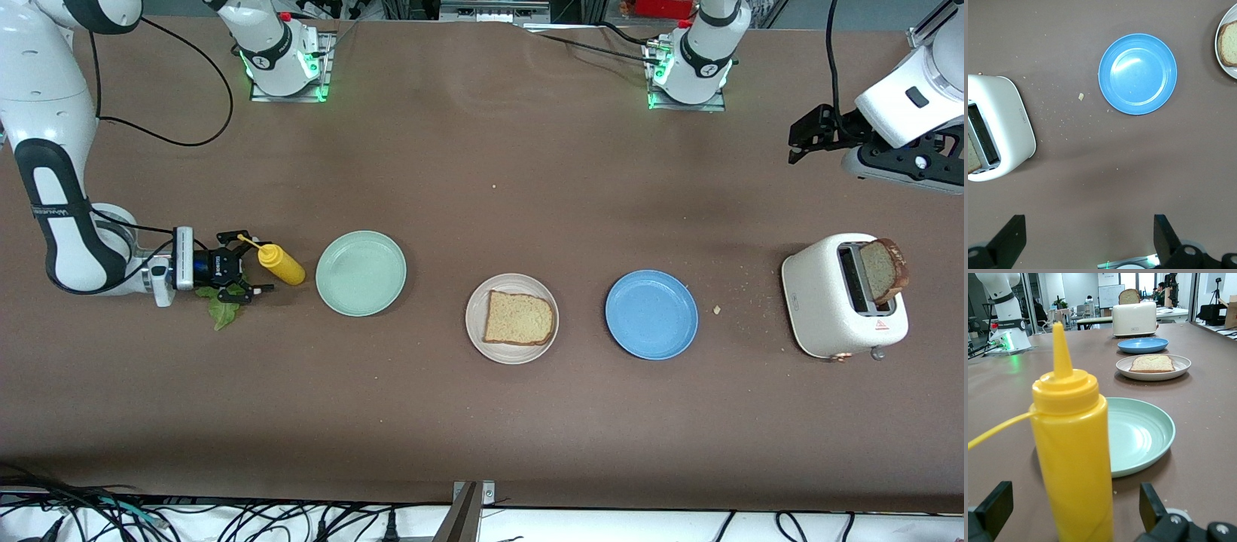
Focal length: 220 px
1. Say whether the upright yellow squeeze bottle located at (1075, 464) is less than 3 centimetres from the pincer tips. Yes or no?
No
